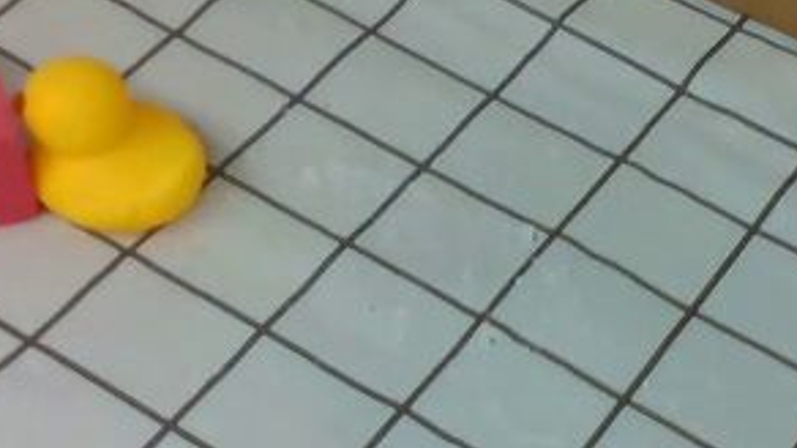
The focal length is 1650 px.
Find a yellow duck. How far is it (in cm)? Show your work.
Location: (121, 168)
Edges: (26, 98), (181, 215)
Size in pixels = √((181 - 26)² + (215 - 98)²) = 194 px
Physical size ≈ 5.1 cm
Distance from the camera = focal length × physical size / size in pixels = 1650 × 5.1 / 194 = 43.4 cm
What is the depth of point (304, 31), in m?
0.529
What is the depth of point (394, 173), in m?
0.496
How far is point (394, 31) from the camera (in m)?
0.533
